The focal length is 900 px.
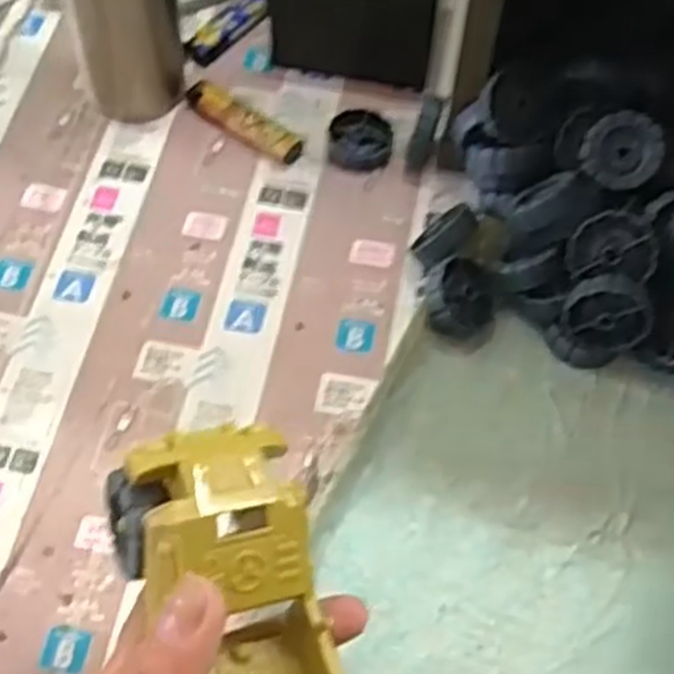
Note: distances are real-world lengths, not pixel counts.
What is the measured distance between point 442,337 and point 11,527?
23.1 centimetres

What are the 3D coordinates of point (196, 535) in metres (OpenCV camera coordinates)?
(-0.043, 0.061, 0.269)

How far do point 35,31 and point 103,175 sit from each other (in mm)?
134

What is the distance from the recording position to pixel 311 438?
44.1 cm

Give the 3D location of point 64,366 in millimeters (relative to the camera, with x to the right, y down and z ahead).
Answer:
(-142, 16, 460)

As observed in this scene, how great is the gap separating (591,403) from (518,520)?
0.248 ft

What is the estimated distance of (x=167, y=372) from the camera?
1.514 ft

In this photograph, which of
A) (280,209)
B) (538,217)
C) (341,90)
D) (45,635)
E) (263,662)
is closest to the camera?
(263,662)

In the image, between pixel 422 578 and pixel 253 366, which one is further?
pixel 253 366

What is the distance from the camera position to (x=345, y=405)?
45.2 cm

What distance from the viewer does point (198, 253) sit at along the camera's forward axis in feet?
1.652

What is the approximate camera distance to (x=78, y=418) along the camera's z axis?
1.455 ft

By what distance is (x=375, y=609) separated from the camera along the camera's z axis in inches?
15.20

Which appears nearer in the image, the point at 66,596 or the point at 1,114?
the point at 66,596

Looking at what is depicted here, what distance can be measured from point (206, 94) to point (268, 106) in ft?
0.125

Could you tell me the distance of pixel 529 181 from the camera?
47.6 centimetres

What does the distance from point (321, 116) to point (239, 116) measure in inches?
1.96

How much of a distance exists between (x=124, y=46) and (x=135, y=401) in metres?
0.209

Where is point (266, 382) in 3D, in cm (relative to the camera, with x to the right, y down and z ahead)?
(-3.7, 2.4, 45.8)

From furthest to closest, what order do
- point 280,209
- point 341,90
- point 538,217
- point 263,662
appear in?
point 341,90 > point 280,209 > point 538,217 > point 263,662

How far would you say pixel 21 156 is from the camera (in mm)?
537

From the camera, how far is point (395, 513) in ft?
1.352

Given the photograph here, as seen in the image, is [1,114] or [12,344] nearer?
[12,344]
